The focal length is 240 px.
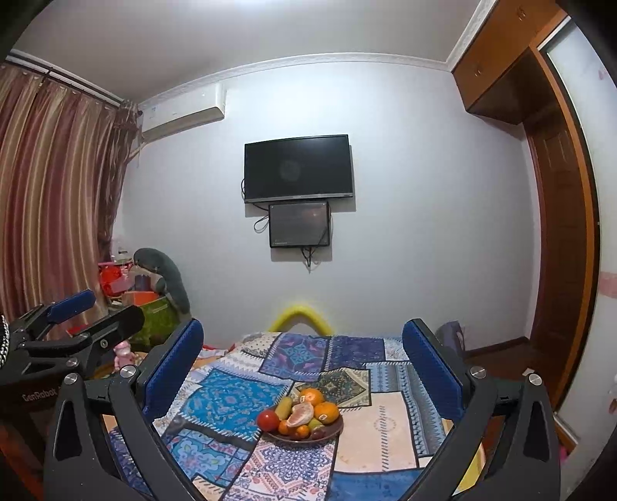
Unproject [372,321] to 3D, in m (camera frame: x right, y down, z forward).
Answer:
(0.490, 0.459, 1.553)

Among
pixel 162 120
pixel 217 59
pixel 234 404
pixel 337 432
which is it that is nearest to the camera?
pixel 337 432

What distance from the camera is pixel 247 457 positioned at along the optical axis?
34.8 cm

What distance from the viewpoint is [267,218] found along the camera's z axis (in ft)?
5.280

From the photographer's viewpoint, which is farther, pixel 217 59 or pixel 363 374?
pixel 217 59

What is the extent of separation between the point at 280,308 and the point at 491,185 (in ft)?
6.160

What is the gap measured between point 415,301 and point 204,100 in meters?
2.191

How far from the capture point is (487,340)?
4.711 feet

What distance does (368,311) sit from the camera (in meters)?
1.552

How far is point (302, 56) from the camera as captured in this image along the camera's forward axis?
4.735ft

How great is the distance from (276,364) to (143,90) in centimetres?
251.9

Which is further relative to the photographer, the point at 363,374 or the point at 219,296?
the point at 219,296

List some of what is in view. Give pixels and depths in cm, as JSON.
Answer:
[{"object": "cloth", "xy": [228, 401], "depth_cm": 52.8}]

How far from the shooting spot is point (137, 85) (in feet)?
4.531

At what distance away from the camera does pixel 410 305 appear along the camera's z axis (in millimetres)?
1508

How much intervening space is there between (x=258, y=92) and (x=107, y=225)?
1719mm

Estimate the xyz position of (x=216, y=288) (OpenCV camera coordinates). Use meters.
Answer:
(-0.628, 0.243, 1.688)

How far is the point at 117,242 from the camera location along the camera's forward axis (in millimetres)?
1685
